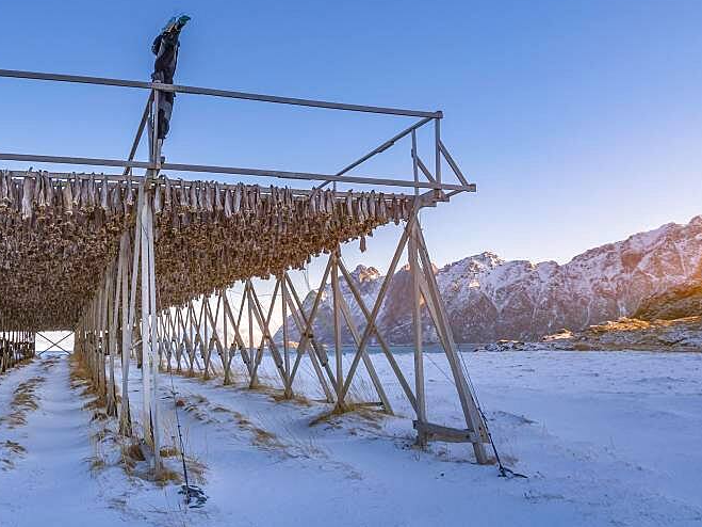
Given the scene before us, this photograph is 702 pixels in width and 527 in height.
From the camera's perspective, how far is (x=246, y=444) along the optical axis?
8231mm

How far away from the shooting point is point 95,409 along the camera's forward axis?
42.7 ft

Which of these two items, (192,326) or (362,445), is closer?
(362,445)

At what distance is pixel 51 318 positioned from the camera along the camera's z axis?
2957cm

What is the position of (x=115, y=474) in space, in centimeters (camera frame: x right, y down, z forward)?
(-250, 223, 635)

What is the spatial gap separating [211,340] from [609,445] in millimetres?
17019

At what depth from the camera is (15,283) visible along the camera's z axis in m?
14.7

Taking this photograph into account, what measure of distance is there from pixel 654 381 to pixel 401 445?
28.7 ft

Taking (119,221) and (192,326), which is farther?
(192,326)

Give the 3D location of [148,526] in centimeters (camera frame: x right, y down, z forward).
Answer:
(-162, 209, 478)

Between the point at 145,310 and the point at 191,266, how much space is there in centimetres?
691

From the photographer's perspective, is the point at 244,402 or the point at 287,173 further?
the point at 244,402

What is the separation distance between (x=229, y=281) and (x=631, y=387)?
34.0 ft

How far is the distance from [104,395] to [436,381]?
946 centimetres

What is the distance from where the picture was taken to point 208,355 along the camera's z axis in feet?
76.4

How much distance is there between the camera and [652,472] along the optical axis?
6.28m

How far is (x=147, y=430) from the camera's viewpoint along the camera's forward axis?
716cm

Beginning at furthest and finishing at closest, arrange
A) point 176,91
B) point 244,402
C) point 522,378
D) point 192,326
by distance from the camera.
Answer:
point 192,326, point 522,378, point 244,402, point 176,91

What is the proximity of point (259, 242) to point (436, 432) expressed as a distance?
4780 mm

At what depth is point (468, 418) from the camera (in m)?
7.15

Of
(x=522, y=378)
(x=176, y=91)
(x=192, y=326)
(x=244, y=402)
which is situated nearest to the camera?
(x=176, y=91)

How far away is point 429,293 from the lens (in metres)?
7.95

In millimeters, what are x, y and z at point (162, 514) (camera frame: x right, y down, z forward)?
(-1599, 2126, 5076)
